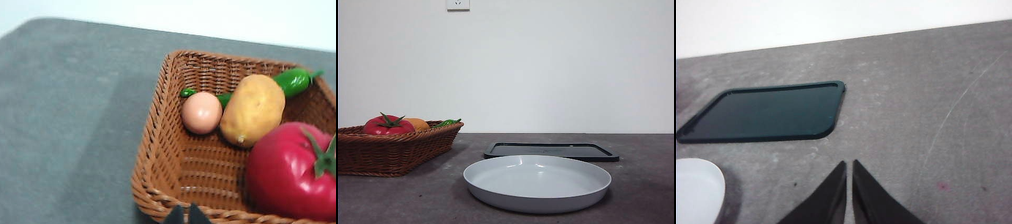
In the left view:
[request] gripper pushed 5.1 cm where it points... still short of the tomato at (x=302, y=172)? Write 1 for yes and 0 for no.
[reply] 1
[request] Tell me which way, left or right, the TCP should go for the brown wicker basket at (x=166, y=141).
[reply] left
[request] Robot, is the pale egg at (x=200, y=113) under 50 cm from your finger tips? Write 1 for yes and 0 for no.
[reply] 1
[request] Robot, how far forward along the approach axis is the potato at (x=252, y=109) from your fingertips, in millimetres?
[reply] 201 mm
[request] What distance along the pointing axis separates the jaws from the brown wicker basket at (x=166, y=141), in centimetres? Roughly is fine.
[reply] 16 cm
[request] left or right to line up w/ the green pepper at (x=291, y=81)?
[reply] right
